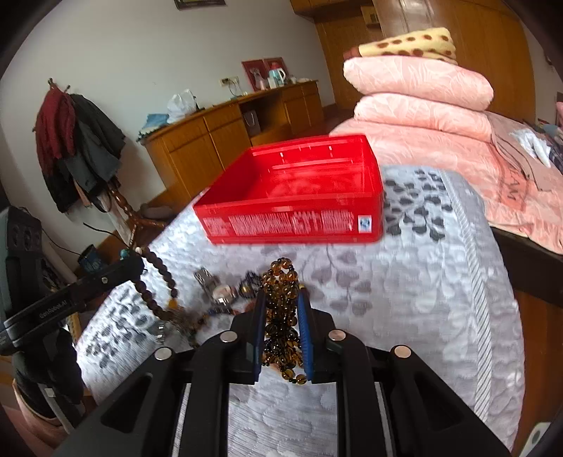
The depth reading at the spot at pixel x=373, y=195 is 19.9 cm.
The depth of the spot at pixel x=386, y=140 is 64.2 cm.
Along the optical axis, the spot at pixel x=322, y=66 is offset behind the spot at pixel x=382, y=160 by 227.3 cm.
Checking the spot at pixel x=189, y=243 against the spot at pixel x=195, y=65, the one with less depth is the spot at pixel x=189, y=243.
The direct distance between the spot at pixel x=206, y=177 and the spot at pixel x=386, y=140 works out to 139.4 cm.
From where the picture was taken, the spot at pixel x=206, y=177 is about 162.1 cm away.
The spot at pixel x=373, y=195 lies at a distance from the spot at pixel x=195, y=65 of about 238.3 cm.
